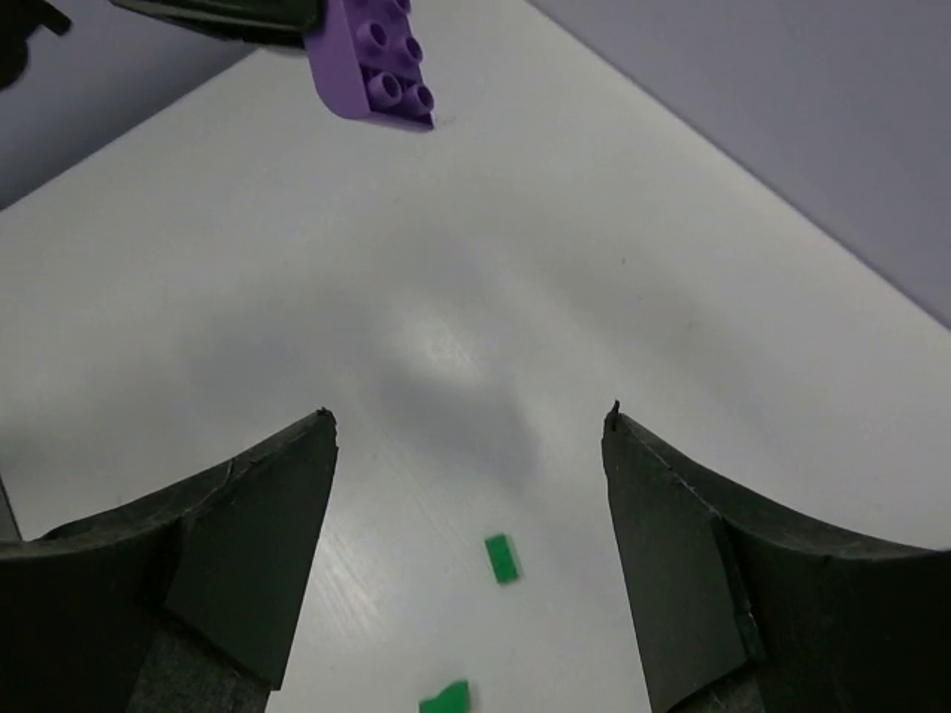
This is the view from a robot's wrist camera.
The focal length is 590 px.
Query: Quick sanity check: is the purple lego at (364, 52) closer than 7 inches to the end effector tips? Return a boolean.
Result: true
Query: Quick check: fingertips to the chunky green lego at (497, 545), along the approach axis, how far? Use a full sentence.
Result: Only counting the approach direction, the chunky green lego at (497, 545) is forward of the fingertip plane by 3.3 inches.
Query: Does the chunky green lego at (497, 545) sit on the left-hand side of the gripper in this picture? Return a boolean.
Result: false
